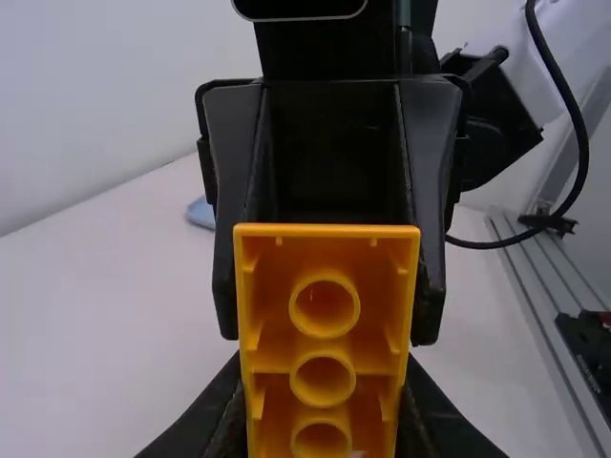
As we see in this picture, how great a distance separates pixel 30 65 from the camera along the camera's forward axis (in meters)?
0.438

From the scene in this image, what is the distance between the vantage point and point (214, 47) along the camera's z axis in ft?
2.649

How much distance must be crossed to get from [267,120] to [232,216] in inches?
1.87

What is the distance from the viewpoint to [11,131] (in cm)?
44.3

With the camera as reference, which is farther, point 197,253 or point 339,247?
point 197,253

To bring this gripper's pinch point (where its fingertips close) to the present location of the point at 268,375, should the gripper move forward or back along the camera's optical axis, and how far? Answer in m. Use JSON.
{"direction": "back", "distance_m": 0.022}

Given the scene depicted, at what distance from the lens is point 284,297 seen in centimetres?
7.2

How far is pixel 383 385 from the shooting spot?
7.3 cm

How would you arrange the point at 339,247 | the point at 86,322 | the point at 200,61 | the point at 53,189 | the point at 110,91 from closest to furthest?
the point at 339,247
the point at 86,322
the point at 53,189
the point at 110,91
the point at 200,61

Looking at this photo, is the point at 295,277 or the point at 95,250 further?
the point at 95,250

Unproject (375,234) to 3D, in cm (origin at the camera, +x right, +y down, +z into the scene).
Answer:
(1.1, 0.0, 6.4)

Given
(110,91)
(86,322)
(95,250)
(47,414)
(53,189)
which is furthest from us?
(110,91)

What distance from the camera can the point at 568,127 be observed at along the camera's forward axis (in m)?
0.747

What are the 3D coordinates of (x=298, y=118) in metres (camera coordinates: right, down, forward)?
(-0.005, -0.039, 0.129)

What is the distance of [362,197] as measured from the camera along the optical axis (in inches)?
5.62

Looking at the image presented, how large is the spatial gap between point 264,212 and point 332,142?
0.045 m

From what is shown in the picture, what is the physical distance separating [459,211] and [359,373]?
835 mm

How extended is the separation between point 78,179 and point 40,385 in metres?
0.364

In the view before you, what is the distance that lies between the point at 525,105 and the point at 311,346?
0.203m

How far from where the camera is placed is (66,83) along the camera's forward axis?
49.2 cm

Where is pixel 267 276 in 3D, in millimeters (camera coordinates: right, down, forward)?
(-9, 8, 70)

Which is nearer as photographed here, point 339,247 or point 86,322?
point 339,247

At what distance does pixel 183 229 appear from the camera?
54.1 cm

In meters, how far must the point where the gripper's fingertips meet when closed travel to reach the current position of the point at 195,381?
0.273

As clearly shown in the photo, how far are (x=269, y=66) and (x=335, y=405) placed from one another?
0.127m

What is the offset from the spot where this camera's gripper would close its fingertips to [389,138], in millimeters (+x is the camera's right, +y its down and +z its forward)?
(25, -67, 34)

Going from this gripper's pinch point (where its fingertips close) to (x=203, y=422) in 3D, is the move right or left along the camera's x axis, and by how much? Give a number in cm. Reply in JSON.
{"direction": "left", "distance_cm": 1.7}
